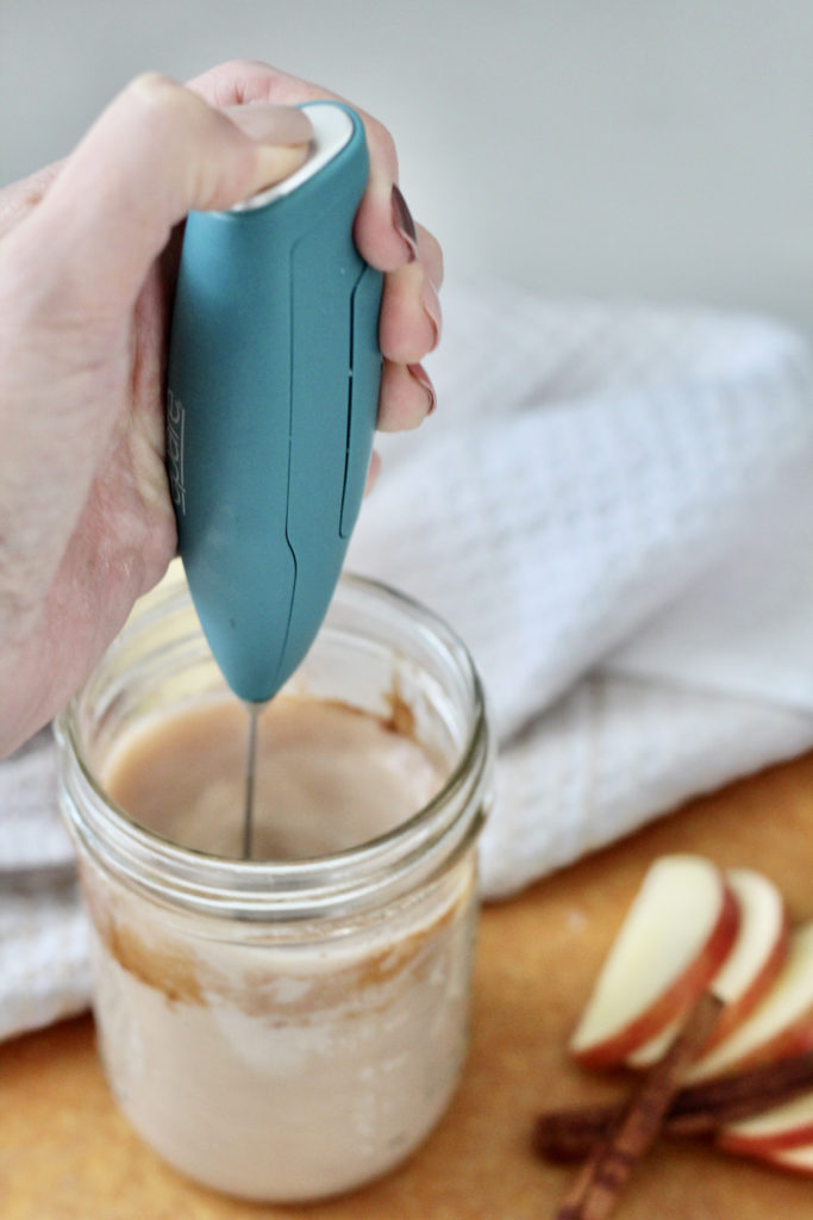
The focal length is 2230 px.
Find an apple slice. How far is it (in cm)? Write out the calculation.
Position in the image: (658, 959)
Endpoints: (591, 1066), (714, 866)
Span in pixels = √((714 - 591)² + (1066 - 866)²) = 235 px
Physical span ≈ 5.7 cm
Distance = focal length × physical span / span in pixels = 2230 × 5.7 / 235 = 54.1 cm
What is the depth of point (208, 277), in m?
0.385
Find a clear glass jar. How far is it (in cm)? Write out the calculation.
Position in the image: (286, 946)
Endpoints: (275, 1200), (344, 579)
Span in pixels = √((344 - 275)² + (1200 - 579)²) = 625 px
Physical span ≈ 13.4 cm
Distance = focal length × physical span / span in pixels = 2230 × 13.4 / 625 = 47.8 cm
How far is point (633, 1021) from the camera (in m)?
0.526
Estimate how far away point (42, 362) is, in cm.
37.8
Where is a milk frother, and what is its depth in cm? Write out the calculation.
Position in the image: (275, 408)
Endpoints: (245, 853), (312, 103)
Span in pixels = √((312 - 245)² + (853 - 103)²) = 753 px
Physical span ≈ 13.5 cm
Distance = focal length × physical span / span in pixels = 2230 × 13.5 / 753 = 40.0 cm
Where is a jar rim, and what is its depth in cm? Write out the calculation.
Position in the image: (295, 872)
Endpoints: (94, 854), (489, 759)
Span in pixels = √((489 - 94)² + (854 - 759)²) = 406 px
Physical span ≈ 8.2 cm
Distance = focal length × physical span / span in pixels = 2230 × 8.2 / 406 = 45.0 cm
